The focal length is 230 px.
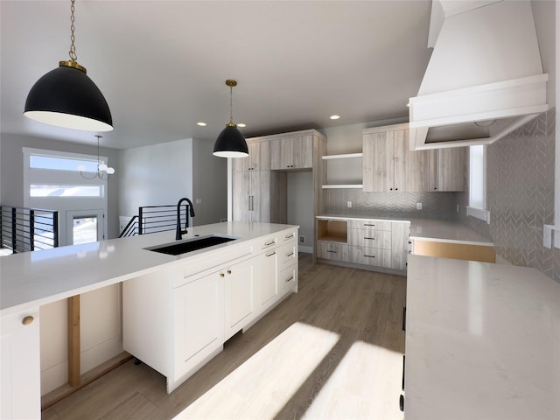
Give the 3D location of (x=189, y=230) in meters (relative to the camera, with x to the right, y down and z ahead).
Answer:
(-0.98, 0.22, 2.51)

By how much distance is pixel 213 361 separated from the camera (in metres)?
1.77

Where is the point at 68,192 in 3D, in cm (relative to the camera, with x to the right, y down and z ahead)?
(-579, -49, 632)

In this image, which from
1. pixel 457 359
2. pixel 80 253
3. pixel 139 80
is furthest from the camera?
pixel 139 80

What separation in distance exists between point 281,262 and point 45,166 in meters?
7.04

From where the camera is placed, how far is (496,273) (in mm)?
1138

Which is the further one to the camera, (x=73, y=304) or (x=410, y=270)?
(x=73, y=304)

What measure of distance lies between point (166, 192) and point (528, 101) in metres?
6.82

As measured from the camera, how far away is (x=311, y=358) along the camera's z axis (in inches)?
71.1

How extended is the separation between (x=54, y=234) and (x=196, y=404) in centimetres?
291

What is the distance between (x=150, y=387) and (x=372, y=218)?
3.47 m

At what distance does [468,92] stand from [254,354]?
218 cm

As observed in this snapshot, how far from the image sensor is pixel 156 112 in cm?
397

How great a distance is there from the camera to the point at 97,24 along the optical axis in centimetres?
190

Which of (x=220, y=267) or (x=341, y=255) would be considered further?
(x=341, y=255)

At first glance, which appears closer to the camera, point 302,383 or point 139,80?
point 302,383

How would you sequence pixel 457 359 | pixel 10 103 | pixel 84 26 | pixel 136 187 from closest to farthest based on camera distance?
pixel 457 359
pixel 84 26
pixel 10 103
pixel 136 187

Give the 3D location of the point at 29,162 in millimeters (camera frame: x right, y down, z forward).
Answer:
(-6096, -1160, 5609)

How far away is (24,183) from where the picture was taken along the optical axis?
5.52 m

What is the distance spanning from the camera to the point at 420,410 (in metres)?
0.39

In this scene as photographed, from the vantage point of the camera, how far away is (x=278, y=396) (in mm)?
1456

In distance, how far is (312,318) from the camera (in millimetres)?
2383

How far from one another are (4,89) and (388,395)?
5.40m
